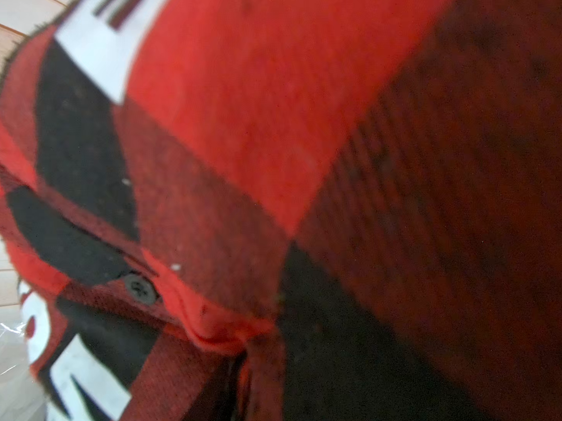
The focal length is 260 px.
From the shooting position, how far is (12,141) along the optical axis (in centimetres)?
7.3

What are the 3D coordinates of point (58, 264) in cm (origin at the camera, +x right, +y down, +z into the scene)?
(-7.2, 1.6, 9.1)

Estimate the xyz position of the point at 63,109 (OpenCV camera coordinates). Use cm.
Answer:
(-5.0, -2.2, 6.4)

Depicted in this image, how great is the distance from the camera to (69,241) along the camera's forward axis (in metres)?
0.084

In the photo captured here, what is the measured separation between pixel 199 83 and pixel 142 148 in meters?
0.019

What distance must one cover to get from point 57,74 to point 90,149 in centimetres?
1.8

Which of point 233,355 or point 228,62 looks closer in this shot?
point 228,62

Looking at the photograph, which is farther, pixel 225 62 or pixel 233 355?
pixel 233 355

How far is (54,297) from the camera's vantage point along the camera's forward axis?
0.321 feet

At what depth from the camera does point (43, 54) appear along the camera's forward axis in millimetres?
66

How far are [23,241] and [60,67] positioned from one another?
2.41 inches

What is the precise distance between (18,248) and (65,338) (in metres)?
0.034

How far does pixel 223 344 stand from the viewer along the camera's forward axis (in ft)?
0.231

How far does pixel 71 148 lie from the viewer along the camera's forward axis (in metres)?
0.065

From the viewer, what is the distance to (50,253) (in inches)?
3.55

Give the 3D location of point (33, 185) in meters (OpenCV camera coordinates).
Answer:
(-0.066, -0.006, 0.075)

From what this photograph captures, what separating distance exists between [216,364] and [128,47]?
0.251 ft

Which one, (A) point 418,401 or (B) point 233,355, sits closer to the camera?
(A) point 418,401

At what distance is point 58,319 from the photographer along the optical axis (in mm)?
100

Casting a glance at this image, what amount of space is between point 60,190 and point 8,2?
1.243 ft

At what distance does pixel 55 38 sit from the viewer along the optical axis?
65 mm
